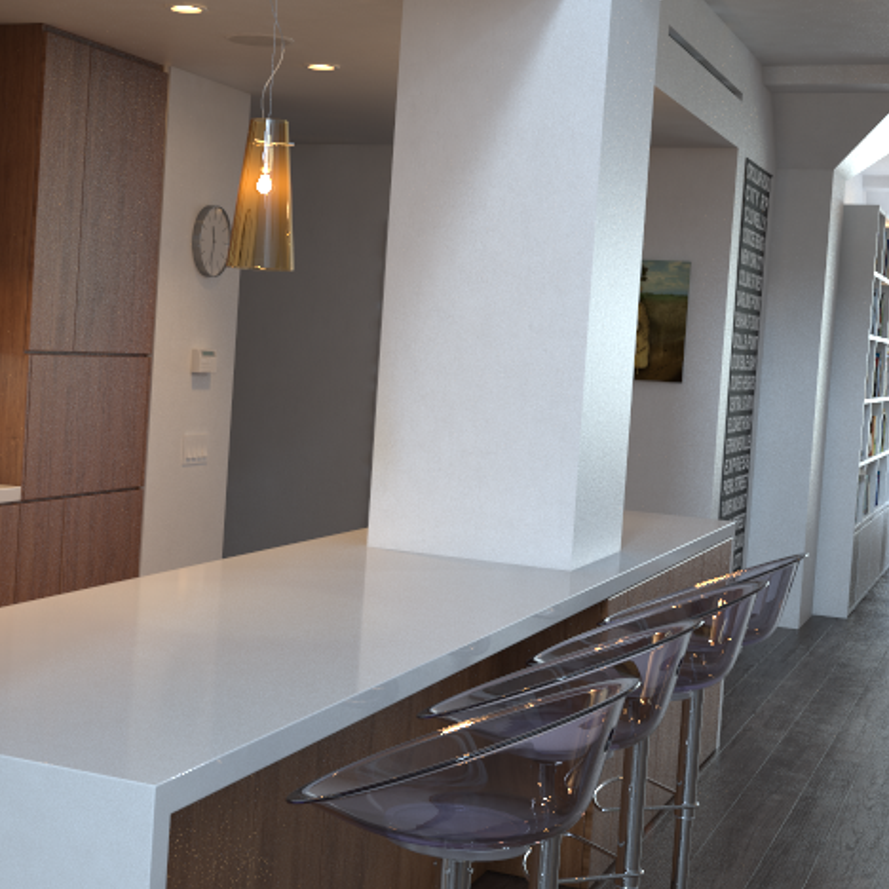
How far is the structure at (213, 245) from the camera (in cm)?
714.1
